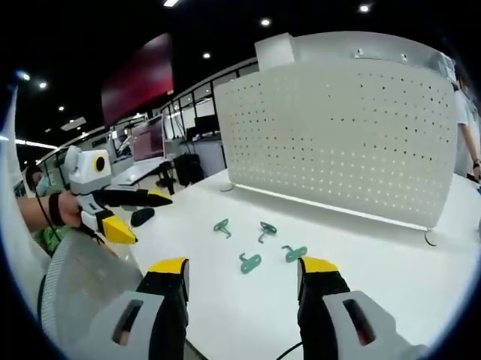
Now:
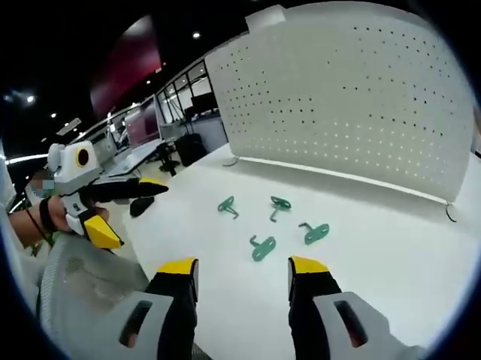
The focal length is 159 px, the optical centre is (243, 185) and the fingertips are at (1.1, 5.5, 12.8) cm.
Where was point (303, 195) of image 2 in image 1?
[289, 222]
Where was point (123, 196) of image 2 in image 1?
[131, 204]
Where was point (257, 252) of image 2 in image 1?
[244, 266]
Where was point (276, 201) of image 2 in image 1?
[264, 226]
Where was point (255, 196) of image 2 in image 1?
[246, 221]
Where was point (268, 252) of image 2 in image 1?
[254, 267]
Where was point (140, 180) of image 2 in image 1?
[148, 192]
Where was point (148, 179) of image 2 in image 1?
[155, 192]
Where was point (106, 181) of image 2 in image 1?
[117, 188]
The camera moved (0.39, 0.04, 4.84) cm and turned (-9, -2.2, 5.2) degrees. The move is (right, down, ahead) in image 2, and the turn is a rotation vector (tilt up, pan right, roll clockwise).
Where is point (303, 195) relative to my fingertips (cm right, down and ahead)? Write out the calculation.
Same point in image 1: (289, 222)
Lens distortion: small
With the camera's turn undone = (289, 222) rotated by (9, 2.2, -5.2) degrees = (297, 192)
Parallax in x = 297 - 303 = -6 px, too small to triangulate
Estimated depth ~ 31.2 cm
Right of the camera ~ 12.4 cm
Down from the camera ~ 2.0 cm
From the fingertips = (right, down, depth) - fingertips = (12.4, 2.0, 31.2) - (1.1, 5.5, 12.8) = (11.3, -3.5, 18.4) cm
Between the fingers? no
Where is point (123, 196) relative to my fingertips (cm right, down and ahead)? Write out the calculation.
Same point in image 1: (131, 204)
Lens distortion: too large to triangulate
Estimated depth ~ 19.1 cm
Right of the camera ~ -18.1 cm
Down from the camera ~ 1.7 cm
From the fingertips = (right, down, depth) - fingertips = (-18.1, 1.7, 19.1) - (1.1, 5.5, 12.8) = (-19.2, -3.8, 6.3) cm
Between the fingers? no
